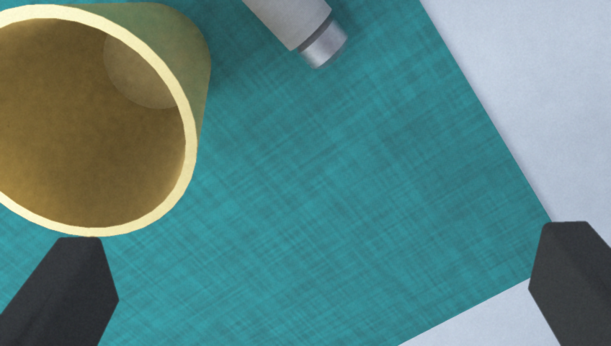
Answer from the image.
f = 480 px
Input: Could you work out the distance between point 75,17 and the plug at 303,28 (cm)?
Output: About 8.1cm, straight-line.
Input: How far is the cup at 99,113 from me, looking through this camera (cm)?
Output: Roughly 18.3cm.
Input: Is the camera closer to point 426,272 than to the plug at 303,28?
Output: Nope.
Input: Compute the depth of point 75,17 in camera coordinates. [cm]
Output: I'd say 11.3cm.
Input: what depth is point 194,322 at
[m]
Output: That's 0.264m.
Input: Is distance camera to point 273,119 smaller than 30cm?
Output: Yep.
